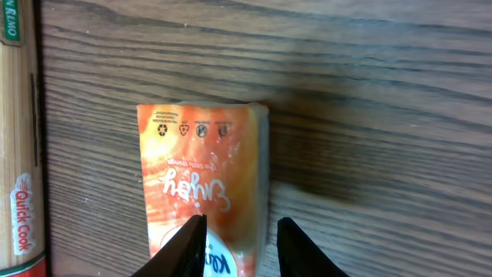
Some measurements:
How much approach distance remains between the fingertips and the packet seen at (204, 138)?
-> 0.5 in
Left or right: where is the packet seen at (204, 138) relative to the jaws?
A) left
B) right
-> A) left
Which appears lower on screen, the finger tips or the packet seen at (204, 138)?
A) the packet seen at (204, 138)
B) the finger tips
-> B) the finger tips
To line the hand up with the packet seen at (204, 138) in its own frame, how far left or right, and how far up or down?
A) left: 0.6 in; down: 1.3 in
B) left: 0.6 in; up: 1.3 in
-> B) left: 0.6 in; up: 1.3 in
